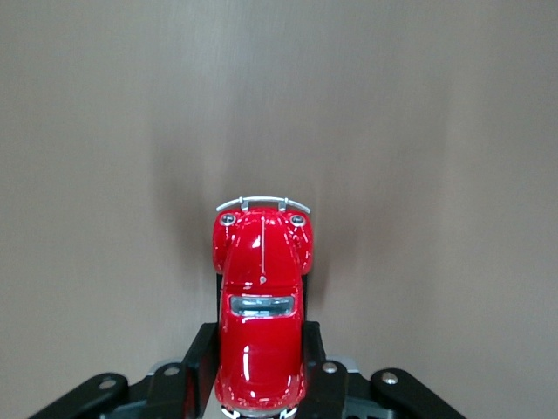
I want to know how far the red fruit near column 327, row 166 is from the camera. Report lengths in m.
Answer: red fruit not found
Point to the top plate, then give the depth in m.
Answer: not in this picture
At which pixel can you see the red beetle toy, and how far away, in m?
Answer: column 261, row 311, 0.132m
